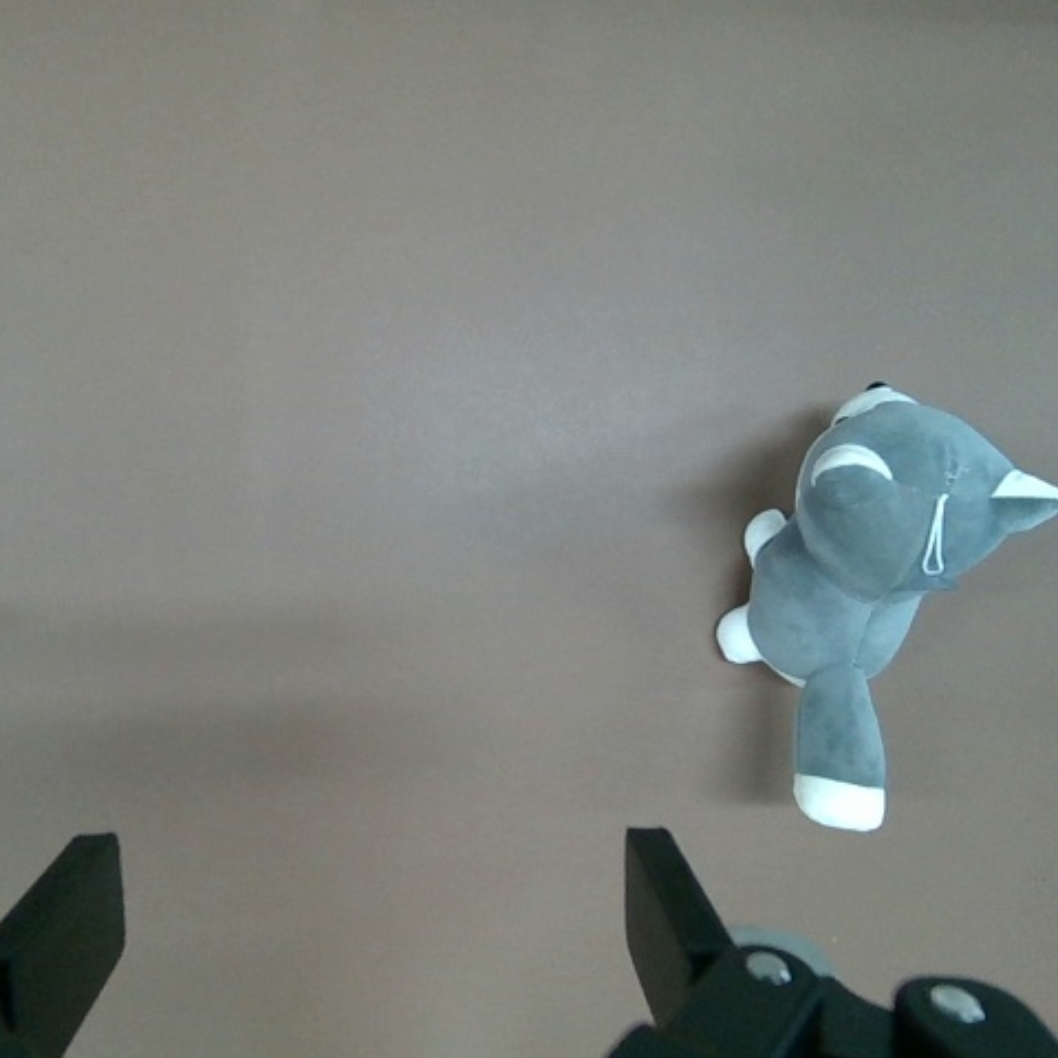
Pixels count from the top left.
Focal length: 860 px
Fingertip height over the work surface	17.8 inches
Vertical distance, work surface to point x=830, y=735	4.2 inches
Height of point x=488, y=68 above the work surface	0.0 inches
